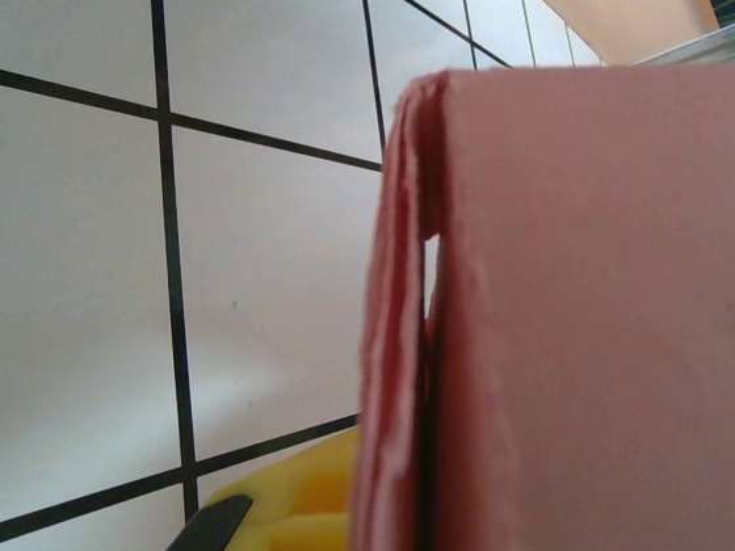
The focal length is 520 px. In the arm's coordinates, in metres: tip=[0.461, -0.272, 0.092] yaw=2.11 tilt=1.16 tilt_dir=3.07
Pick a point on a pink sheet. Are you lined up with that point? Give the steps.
Pink sheet: pixel (572, 200)
Where the gripper would land, going straight down: (188, 446)
Error right in the picture: about -0.012 m, after correcting for the viewing angle (in raw pixels, the point is right of the landing spot)
Error up in the picture: about 0.033 m
Picture right, in the arm's axes = (cos(yaw), sin(yaw)) = (cos(2.11), sin(2.11)) = (-0.513, 0.858)
Picture up, in the arm's axes = (-sin(yaw), cos(yaw)) = (-0.858, -0.513)
Move = error right * picture right + error up * picture up = -0.012 * (-0.513, 0.858) + 0.033 * (-0.858, -0.513) = (-0.022, -0.027) m
New position = tip + move = (0.461, -0.272) + (-0.022, -0.027) = (0.439, -0.299) m
Distance to move = sqrt((-0.022)^2 + (-0.027)^2) = 0.035 m
Lined up (within 0.02 m)? 0.035 >= 0.02, so no
